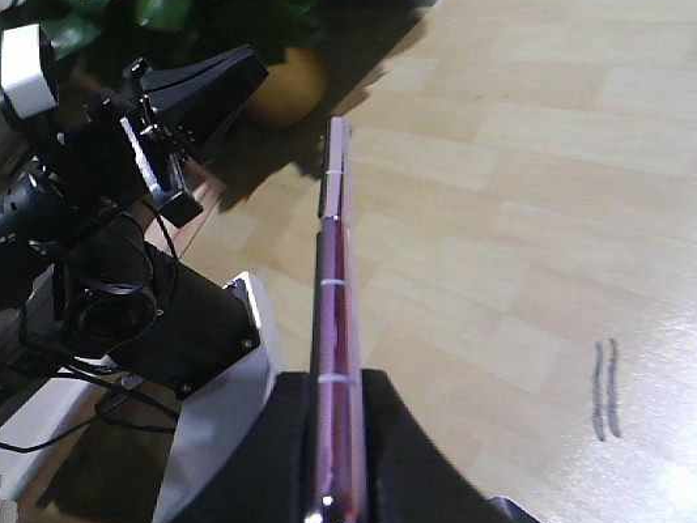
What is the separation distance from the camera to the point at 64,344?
0.461m

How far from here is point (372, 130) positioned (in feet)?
5.937

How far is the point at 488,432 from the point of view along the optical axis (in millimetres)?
1225

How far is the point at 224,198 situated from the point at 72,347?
62.76 inches

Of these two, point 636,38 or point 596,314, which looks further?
point 636,38

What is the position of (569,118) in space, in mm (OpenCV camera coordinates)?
(506, -329, 1499)

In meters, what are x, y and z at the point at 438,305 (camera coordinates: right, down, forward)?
(0.198, 0.095, 1.416)

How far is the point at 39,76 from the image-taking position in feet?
1.154

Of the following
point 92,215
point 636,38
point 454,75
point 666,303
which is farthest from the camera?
point 454,75

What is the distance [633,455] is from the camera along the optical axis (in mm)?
1085

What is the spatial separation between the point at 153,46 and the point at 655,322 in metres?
1.204

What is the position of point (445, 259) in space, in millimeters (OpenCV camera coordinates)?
(219, -5, 1464)

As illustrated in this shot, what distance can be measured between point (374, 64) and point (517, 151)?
2.057 feet

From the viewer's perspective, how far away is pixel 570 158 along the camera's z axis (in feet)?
4.721

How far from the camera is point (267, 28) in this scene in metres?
1.599

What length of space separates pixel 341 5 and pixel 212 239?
901 millimetres

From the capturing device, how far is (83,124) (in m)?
0.384

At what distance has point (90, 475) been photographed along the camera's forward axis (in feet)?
5.711

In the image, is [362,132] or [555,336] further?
[362,132]

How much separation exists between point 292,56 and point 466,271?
2.779ft

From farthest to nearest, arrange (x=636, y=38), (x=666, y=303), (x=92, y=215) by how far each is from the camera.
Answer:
(x=636, y=38), (x=666, y=303), (x=92, y=215)

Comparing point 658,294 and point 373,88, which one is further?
point 373,88

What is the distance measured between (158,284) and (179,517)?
434mm
